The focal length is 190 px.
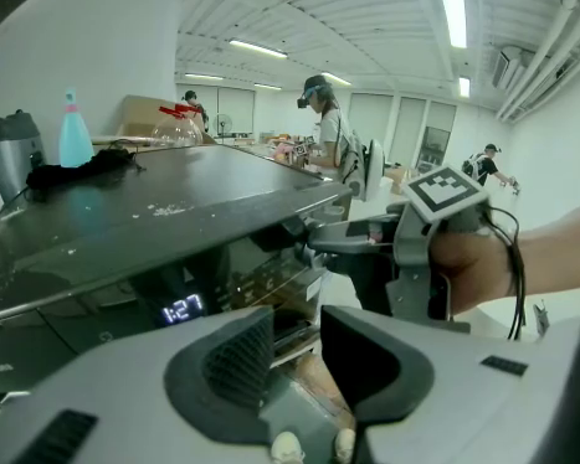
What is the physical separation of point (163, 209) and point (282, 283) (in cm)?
16.4

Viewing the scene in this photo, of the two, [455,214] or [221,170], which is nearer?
[455,214]

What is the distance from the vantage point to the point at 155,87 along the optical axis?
96.5 centimetres

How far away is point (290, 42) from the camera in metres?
2.531

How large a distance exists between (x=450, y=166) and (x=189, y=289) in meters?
0.271

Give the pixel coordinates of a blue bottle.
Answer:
(75,138)

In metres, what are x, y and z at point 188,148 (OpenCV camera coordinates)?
(-0.325, -0.261, 0.516)

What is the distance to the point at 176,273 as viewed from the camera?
129mm

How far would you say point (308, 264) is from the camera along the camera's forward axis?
0.250 metres

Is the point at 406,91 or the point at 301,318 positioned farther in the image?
the point at 406,91

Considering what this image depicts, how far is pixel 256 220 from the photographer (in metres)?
0.180

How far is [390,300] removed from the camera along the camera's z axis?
0.471 feet

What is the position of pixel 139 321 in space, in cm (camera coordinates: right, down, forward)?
(-11.8, 7.4, 11.9)

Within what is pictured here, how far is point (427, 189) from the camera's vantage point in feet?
0.494

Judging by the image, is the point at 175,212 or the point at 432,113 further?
the point at 432,113

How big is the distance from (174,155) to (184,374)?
511 millimetres

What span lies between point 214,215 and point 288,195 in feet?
0.337

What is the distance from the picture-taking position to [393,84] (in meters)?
3.559
